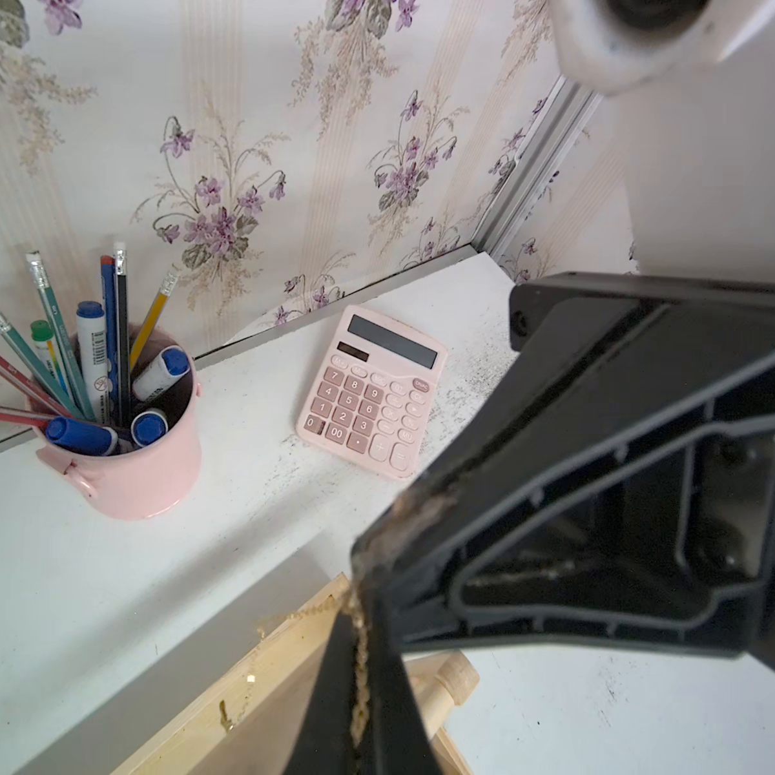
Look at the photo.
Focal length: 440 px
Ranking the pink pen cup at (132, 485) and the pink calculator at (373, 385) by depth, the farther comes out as the pink calculator.
